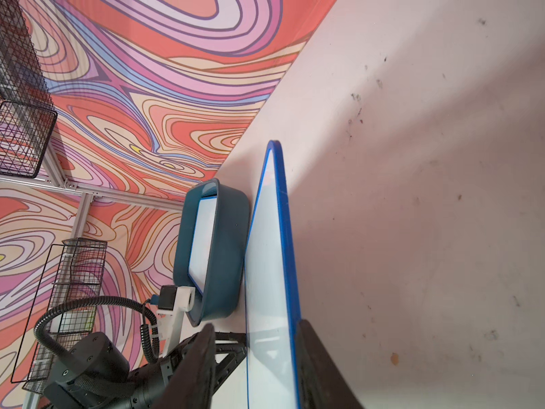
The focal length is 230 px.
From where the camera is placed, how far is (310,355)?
0.075 m

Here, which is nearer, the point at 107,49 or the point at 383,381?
the point at 383,381

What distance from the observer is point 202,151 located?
0.652m

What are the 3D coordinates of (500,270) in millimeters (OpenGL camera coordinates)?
(131, -35, -141)

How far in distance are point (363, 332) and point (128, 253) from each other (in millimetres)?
855

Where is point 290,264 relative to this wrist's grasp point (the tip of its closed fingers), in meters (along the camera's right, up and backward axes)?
(0.014, 0.025, -0.012)

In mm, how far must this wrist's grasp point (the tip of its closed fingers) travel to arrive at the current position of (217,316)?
344

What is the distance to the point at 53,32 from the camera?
364 mm

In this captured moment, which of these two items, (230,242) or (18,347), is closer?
(230,242)

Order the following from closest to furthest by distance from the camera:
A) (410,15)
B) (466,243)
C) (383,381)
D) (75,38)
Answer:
(466,243), (383,381), (410,15), (75,38)

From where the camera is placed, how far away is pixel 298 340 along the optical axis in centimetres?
8.5

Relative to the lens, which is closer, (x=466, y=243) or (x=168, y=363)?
(x=466, y=243)

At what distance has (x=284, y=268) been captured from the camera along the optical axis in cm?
10.7

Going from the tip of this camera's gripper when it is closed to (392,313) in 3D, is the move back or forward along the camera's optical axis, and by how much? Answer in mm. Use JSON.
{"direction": "forward", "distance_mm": 92}

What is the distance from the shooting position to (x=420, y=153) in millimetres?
191

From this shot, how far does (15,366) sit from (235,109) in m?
0.873

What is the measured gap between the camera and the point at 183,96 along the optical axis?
1.595 feet

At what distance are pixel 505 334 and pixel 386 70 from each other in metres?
0.214

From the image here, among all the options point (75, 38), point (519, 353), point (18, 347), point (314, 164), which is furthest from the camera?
point (18, 347)

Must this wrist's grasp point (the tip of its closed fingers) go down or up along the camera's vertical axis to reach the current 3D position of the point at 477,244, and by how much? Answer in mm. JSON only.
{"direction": "up", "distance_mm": 28}

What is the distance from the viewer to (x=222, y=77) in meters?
0.450

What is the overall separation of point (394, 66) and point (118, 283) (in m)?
0.925

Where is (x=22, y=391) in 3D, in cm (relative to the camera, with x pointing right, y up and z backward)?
(-67.5, -47.0, -57.1)

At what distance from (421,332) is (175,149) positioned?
2.137ft

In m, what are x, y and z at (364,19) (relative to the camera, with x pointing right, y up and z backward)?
(0.104, 0.198, -0.270)

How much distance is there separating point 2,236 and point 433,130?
1.059 metres

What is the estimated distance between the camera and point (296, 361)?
87 mm
